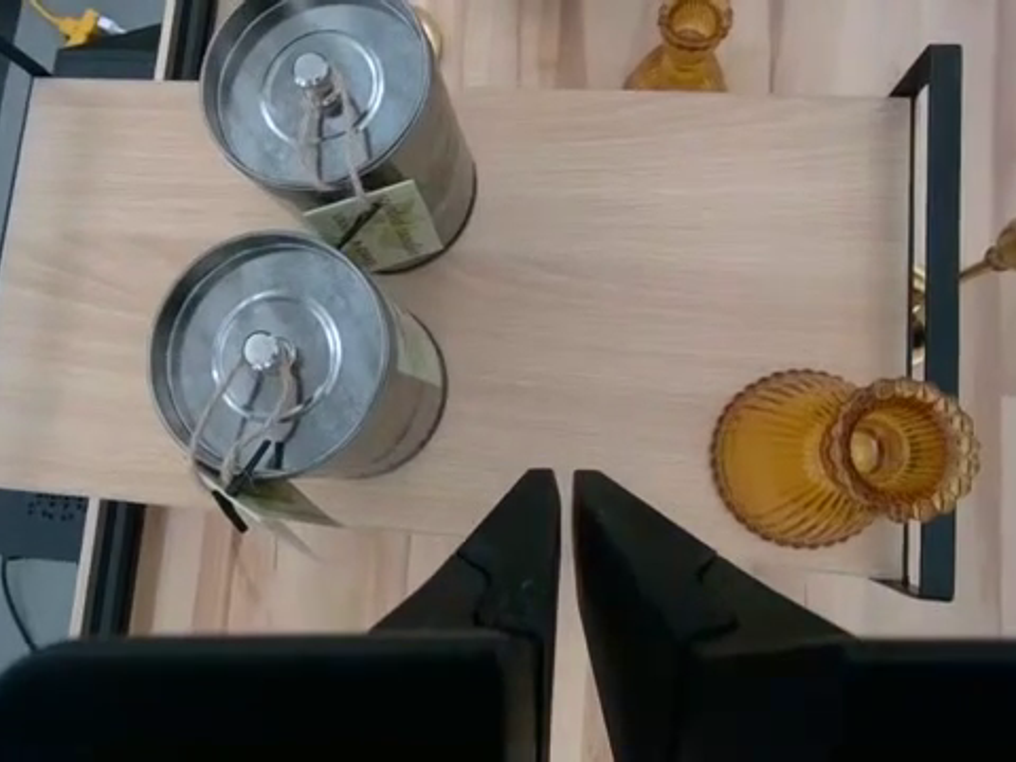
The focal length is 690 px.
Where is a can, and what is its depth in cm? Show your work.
Location: (327, 109)
Opposite edges: (237, 168), (446, 91)
Size in the image = √((446 - 237)² + (168 - 91)²) = 223 px
Real size ≈ 7.2 cm
Distance = focal length × real size / size in the image = 690 × 7.2 / 223 = 22.3 cm
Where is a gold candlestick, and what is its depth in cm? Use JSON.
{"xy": [835, 454], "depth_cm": 18.5}
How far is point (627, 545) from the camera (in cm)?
7.7
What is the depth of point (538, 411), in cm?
28.8
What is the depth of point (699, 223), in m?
0.291
